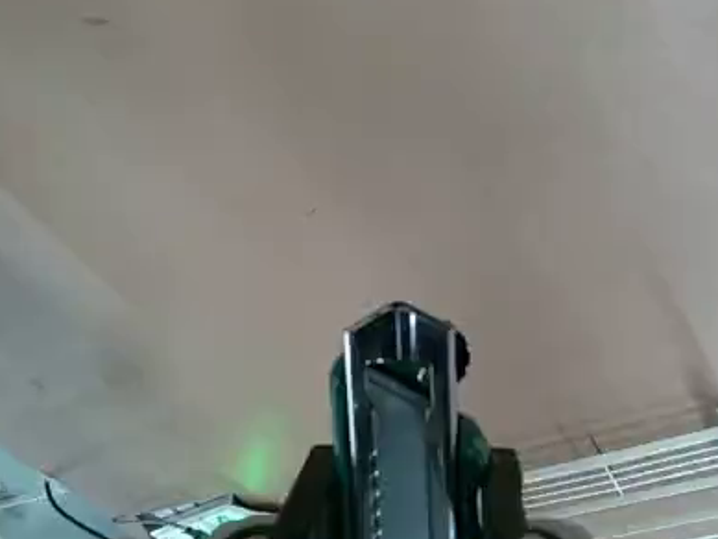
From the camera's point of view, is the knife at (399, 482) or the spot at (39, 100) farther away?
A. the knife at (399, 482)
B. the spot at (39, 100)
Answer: B
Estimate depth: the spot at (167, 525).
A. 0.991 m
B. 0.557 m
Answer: A
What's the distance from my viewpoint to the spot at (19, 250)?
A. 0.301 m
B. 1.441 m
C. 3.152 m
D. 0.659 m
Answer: D
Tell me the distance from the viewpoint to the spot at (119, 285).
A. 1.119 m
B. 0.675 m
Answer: B
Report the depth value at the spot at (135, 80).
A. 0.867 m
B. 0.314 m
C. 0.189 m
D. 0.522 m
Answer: D
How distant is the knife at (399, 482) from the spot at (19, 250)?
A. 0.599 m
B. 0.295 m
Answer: A
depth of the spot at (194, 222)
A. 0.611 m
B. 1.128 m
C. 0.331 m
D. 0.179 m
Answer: A
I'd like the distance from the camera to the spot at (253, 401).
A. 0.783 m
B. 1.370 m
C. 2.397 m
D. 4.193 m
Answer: A
